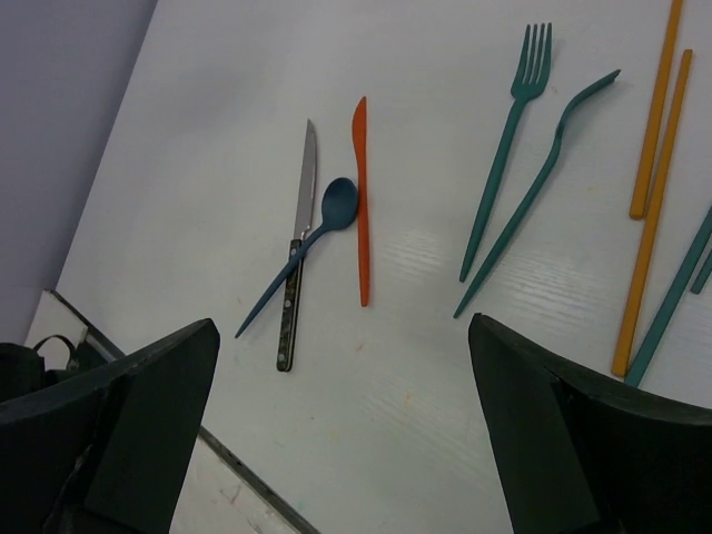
Question: Report the depth value at the spot at pixel (114,246). (Unit: centimetres)
Answer: The distance from the camera to the spot at pixel (114,246) comes out to 60.8 cm.

Question: Looking at this photo, is the spot at pixel (60,108) or the spot at pixel (364,409) farther from where the picture was taken?
Answer: Of the spot at pixel (60,108) and the spot at pixel (364,409), the one sitting further away is the spot at pixel (60,108).

Question: Is the distance from the camera to the spot at pixel (474,124) smaller than the distance from the camera to the spot at pixel (168,245)? (Y/N)
Answer: Y

Question: From the camera, how far is the spot at pixel (427,332) in centimetres?
Answer: The spot at pixel (427,332) is at a depth of 30.6 cm.

